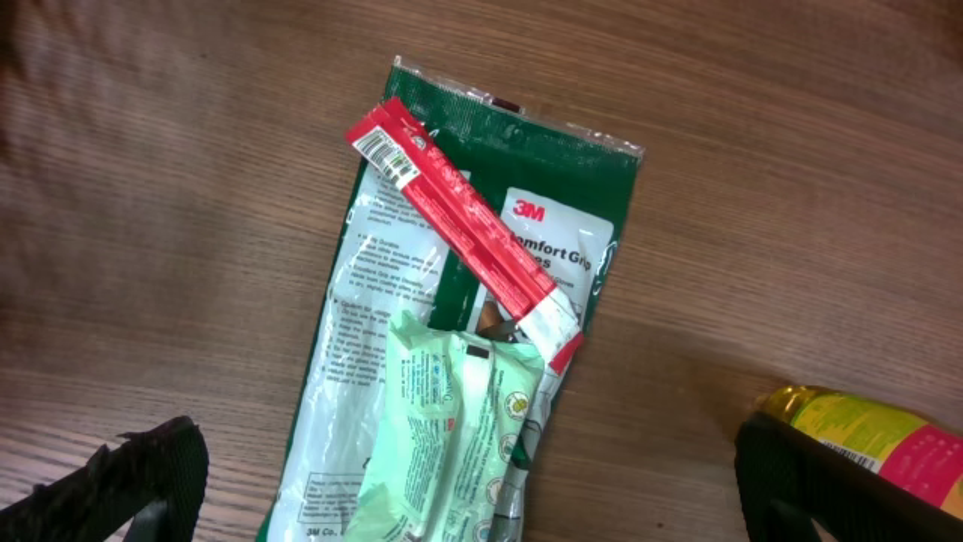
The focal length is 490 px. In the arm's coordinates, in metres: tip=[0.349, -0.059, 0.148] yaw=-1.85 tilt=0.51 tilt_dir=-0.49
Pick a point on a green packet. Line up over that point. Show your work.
Green packet: at (462, 378)
Where the gripper would land: (448, 358)
Offset right in the image: about 0.006 m
Offset up in the image: about -0.009 m
Image right, in the arm's axes = (cos(yaw), sin(yaw)) = (cos(-1.85), sin(-1.85)) = (-0.276, -0.961)
Image up, in the arm's axes = (-sin(yaw), cos(yaw)) = (0.961, -0.276)
Move = offset right * image right + offset up * image up = 0.006 * (-0.276, -0.961) + (-0.009) * (0.961, -0.276) = (-0.010, -0.003) m
New position = tip + move = (0.349, -0.059) + (-0.010, -0.003) = (0.339, -0.062) m
Length of the move = sqrt((-0.010)^2 + (-0.003)^2) = 0.010 m
Already lined up (within 0.02 m)? 0.010 < 0.02, so yes
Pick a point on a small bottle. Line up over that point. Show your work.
Small bottle: at (891, 441)
Where the gripper would land: (448, 358)
Offset right in the image: about 0.195 m
Offset up in the image: about -0.034 m
Image right, in the arm's axes = (cos(yaw), sin(yaw)) = (cos(-1.85), sin(-1.85)) = (-0.276, -0.961)
Image up, in the arm's axes = (-sin(yaw), cos(yaw)) = (0.961, -0.276)
Move = offset right * image right + offset up * image up = 0.195 * (-0.276, -0.961) + (-0.034) * (0.961, -0.276) = (-0.086, -0.178) m
New position = tip + move = (0.349, -0.059) + (-0.086, -0.178) = (0.263, -0.237) m
Length of the move = sqrt((-0.086)^2 + (-0.178)^2) = 0.198 m
Already lined up (within 0.02 m)? 0.198 >= 0.02, so no
